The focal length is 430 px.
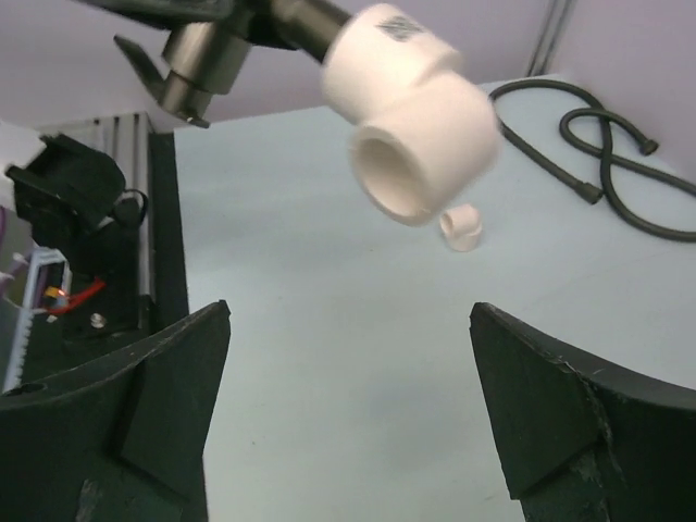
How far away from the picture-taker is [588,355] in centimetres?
9.6

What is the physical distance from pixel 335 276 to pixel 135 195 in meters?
0.290

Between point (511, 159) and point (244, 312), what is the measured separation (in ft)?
1.445

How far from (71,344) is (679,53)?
0.832 m

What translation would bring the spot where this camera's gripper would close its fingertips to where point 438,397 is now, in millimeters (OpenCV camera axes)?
(82, 109, 248)

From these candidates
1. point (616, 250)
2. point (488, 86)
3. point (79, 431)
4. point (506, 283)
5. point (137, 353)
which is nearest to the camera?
point (79, 431)

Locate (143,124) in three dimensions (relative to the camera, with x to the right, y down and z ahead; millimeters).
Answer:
(-326, -216, 655)

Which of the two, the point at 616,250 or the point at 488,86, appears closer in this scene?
the point at 616,250

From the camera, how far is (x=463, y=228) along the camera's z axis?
1.564ft

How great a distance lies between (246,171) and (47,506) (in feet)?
1.843

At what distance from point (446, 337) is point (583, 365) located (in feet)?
1.169

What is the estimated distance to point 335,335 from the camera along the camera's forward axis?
43.6 cm

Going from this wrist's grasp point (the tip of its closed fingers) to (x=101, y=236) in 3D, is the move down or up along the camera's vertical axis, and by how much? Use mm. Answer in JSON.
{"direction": "up", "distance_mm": 45}

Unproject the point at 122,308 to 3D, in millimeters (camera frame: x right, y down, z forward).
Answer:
(-241, 47, 441)

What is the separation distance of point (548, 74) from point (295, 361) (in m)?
0.721

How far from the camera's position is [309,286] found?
47.3 cm

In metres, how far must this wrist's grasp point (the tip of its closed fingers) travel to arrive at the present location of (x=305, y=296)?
0.320

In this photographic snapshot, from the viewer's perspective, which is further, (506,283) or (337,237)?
(337,237)

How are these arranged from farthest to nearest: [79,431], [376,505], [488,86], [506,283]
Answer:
[488,86], [506,283], [376,505], [79,431]

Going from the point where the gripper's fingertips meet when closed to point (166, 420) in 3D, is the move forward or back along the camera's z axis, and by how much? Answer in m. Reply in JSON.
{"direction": "back", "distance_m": 0.050}

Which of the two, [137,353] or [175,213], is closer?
[137,353]

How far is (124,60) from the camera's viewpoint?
0.607m

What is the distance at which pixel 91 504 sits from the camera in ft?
0.245

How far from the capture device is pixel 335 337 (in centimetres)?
43.4

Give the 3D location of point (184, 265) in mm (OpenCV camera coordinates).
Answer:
(-194, 3, 489)

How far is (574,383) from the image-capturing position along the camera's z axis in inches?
3.15

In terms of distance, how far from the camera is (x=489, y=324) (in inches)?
5.05
